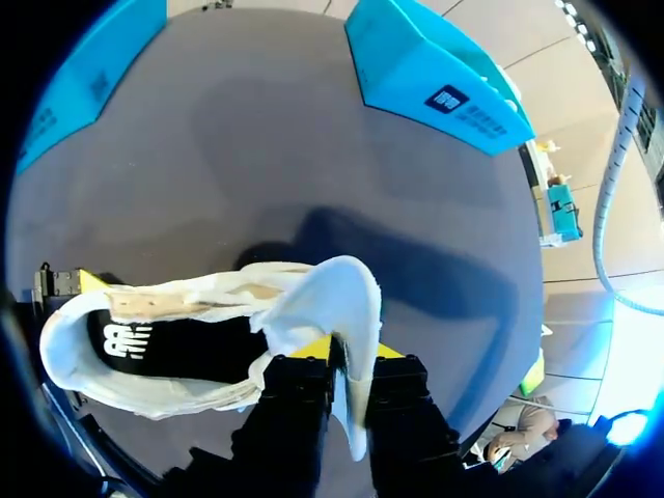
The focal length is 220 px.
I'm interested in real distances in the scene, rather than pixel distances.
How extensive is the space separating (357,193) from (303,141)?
0.281ft

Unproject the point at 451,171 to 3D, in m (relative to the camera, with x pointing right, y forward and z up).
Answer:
(0.177, 0.320, 0.141)

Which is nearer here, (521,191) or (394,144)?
(394,144)

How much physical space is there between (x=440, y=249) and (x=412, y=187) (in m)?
0.09

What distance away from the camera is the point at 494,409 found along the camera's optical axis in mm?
350

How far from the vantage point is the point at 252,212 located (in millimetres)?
190

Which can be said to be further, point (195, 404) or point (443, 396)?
point (443, 396)

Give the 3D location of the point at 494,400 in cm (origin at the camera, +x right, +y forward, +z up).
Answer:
(35.7, 34.8, -35.3)

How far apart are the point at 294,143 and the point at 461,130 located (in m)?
0.31

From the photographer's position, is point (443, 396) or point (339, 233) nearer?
point (339, 233)

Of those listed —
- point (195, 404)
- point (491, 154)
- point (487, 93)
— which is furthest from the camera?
point (491, 154)

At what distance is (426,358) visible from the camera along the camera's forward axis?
0.26m

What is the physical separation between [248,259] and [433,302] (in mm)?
230

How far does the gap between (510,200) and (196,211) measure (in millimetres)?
621

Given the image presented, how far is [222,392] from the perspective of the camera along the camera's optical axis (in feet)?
0.45

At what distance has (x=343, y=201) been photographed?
230 millimetres

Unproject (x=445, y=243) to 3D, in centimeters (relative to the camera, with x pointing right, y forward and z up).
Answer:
(14.2, 29.2, 1.7)

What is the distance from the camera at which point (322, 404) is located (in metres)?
0.06

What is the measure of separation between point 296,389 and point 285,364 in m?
0.01

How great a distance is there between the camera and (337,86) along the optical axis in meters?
0.24

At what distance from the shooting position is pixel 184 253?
159mm

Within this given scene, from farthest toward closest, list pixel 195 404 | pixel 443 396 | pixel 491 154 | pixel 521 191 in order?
pixel 521 191 → pixel 491 154 → pixel 443 396 → pixel 195 404

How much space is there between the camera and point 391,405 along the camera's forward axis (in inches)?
2.43
